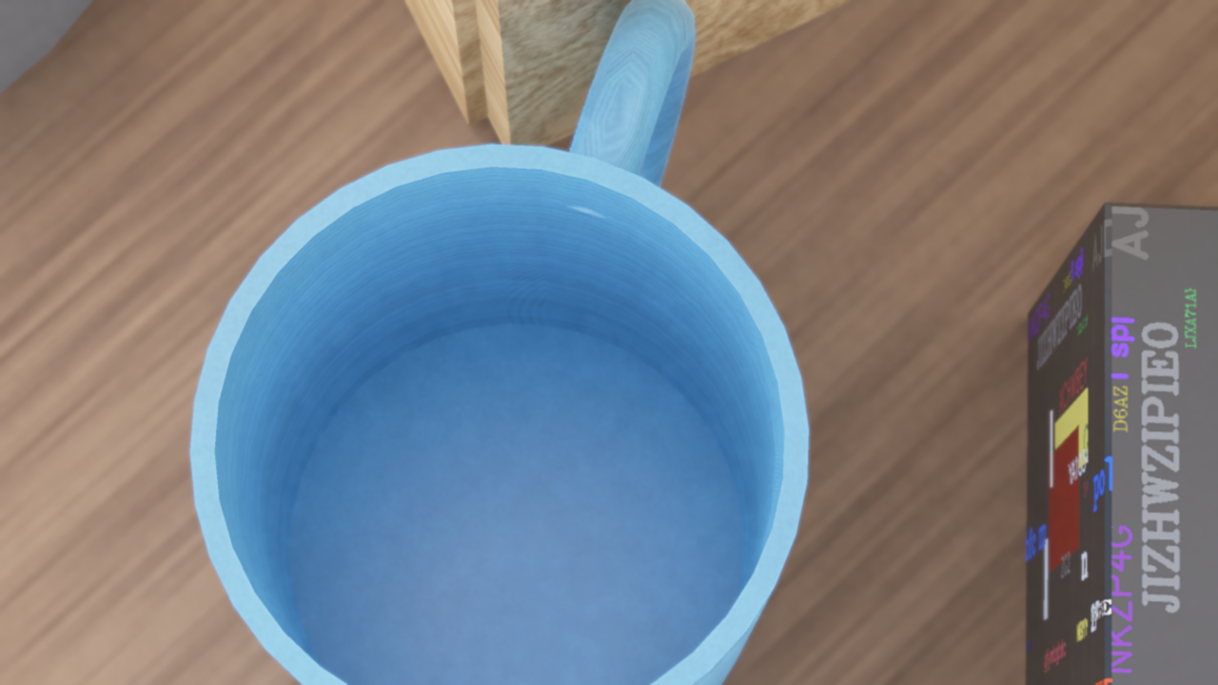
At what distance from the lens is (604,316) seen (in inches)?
16.50

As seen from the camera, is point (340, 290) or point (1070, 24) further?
point (1070, 24)

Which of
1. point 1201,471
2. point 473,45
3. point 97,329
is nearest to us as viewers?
point 1201,471

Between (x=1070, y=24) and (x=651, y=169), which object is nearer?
(x=651, y=169)

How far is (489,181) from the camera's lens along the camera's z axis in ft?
1.168

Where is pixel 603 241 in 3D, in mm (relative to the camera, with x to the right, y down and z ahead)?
(-1, -14, 376)

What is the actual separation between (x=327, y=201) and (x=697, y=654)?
0.074 m

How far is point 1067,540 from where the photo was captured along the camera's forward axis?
0.396 metres

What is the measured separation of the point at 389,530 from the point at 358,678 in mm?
23

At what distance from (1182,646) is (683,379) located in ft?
0.312

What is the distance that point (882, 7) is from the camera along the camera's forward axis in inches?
17.84

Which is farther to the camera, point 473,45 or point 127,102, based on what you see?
point 127,102

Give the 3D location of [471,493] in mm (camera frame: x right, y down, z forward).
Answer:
(-21, 24, 431)

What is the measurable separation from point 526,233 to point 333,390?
0.055 m

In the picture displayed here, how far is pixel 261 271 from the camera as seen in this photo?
346 mm

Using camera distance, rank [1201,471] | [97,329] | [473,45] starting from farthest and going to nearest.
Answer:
[97,329] > [473,45] > [1201,471]

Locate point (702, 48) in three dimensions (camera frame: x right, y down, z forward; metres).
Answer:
(0.015, -0.047, 0.438)

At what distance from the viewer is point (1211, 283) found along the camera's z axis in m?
0.373

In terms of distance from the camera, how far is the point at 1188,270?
0.373m

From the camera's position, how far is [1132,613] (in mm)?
363

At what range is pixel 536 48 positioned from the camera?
0.398m

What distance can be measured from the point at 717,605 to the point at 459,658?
41 mm

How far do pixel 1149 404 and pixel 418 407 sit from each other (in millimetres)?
121
